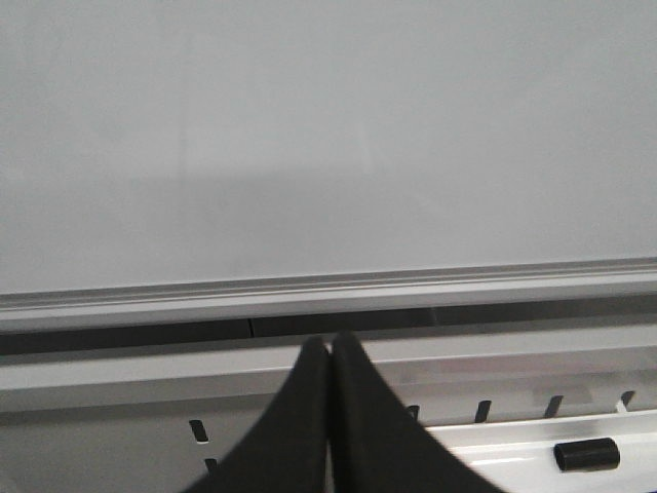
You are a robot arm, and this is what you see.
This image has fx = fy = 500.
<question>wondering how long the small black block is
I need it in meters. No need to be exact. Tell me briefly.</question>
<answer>Best guess, 0.03 metres.</answer>
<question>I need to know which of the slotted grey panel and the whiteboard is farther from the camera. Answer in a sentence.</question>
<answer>The slotted grey panel is farther.</answer>
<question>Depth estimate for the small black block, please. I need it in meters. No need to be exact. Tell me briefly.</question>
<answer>About 0.27 metres from the camera.</answer>
